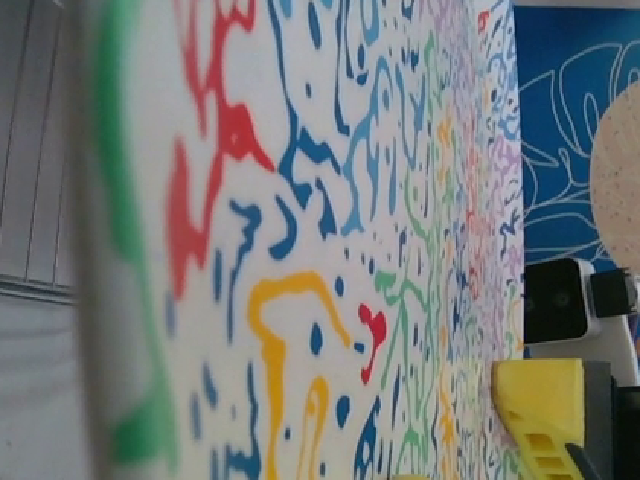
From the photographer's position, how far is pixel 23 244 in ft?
1.346

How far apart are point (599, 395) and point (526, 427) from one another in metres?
0.040

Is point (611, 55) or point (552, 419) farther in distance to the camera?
point (611, 55)

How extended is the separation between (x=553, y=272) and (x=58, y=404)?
0.373 m

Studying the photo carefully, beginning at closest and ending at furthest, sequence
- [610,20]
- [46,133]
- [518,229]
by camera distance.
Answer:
1. [518,229]
2. [46,133]
3. [610,20]

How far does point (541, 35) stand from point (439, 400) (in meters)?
0.556

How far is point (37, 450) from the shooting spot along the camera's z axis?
1.404ft

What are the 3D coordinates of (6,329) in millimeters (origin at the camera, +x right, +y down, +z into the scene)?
(-206, 59, 393)

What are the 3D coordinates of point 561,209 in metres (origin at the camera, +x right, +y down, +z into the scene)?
(0.244, -0.030, 0.603)

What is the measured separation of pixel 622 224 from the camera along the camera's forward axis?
598 millimetres

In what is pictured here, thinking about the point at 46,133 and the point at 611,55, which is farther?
the point at 611,55

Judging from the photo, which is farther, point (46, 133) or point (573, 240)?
point (573, 240)

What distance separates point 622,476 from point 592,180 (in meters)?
0.421

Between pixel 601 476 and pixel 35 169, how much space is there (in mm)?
392

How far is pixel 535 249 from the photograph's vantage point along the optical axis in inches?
23.94

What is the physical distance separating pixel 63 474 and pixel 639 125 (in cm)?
61.1

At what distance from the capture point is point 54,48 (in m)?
0.441

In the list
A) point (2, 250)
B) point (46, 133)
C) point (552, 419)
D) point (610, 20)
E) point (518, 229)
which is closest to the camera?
point (552, 419)

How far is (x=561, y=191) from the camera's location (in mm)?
602

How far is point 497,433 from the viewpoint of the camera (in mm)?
206

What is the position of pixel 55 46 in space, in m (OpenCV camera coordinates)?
(-0.190, -0.138, 0.443)

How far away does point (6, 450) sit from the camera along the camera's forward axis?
0.394 metres

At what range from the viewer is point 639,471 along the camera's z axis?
0.233 m
